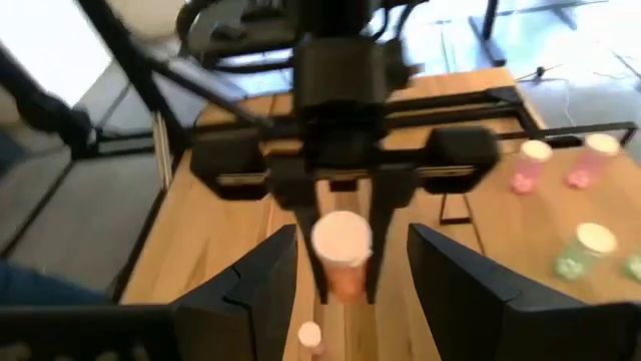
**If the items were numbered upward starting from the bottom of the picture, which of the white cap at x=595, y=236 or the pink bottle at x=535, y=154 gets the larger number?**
The pink bottle

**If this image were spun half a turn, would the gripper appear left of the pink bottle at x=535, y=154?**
No

